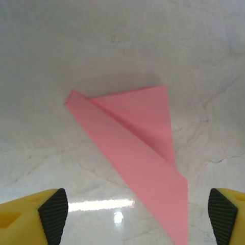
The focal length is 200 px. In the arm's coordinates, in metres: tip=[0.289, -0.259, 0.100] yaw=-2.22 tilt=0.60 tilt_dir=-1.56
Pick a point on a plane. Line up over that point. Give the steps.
Plane: pixel (139, 143)
Where the gripper would land: (88, 158)
Offset right in the picture ~ 0.047 m
Offset up in the picture ~ 0.008 m
Picture right, in the arm's axes = (cos(yaw), sin(yaw)) = (cos(-2.22), sin(-2.22)) = (-0.605, -0.797)
Picture up, in the arm's axes = (-sin(yaw), cos(yaw)) = (0.797, -0.605)
Move = offset right * picture right + offset up * picture up = 0.047 * (-0.605, -0.797) + 0.008 * (0.797, -0.605) = (-0.022, -0.042) m
New position = tip + move = (0.289, -0.259) + (-0.022, -0.042) = (0.267, -0.301) m
Length of the move = sqrt((-0.022)**2 + (-0.042)**2) = 0.047 m
Lined up before the move (within 0.02 m)? 0.047 >= 0.02, so no
